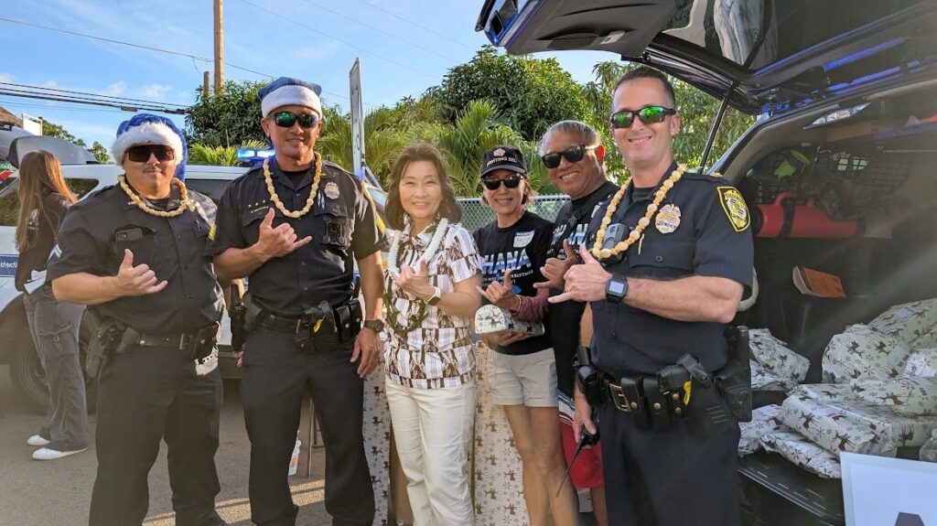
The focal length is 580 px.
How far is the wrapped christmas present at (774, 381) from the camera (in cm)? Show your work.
Edge pixels: (751, 372), (797, 385)
Real size ≈ 22.8 cm
Apparent size = √((797 − 751)² + (385 − 372)²) = 48 px
Distance from the camera = focal length × real size ÷ apparent size = 580 × 22.8 ÷ 48 = 275.5 cm
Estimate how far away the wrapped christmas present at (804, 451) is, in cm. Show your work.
Edge pixels: (760, 436), (840, 476)
Real size ≈ 33.2 cm
Apparent size = √((840 − 760)² + (476 − 436)²) = 89 px
Distance from the camera = focal length × real size ÷ apparent size = 580 × 33.2 ÷ 89 = 216.4 cm
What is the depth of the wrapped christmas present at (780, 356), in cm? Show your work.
Edge pixels: (750, 362), (809, 362)
Real size ≈ 28.9 cm
Apparent size = 809 − 750 = 59 px
Distance from the camera = focal length × real size ÷ apparent size = 580 × 28.9 ÷ 59 = 284.1 cm
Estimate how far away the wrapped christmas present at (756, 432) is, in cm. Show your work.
Edge pixels: (780, 406), (738, 453)
Real size ≈ 26.3 cm
Apparent size = √((780 − 738)² + (453 − 406)²) = 63 px
Distance from the camera = focal length × real size ÷ apparent size = 580 × 26.3 ÷ 63 = 242.1 cm
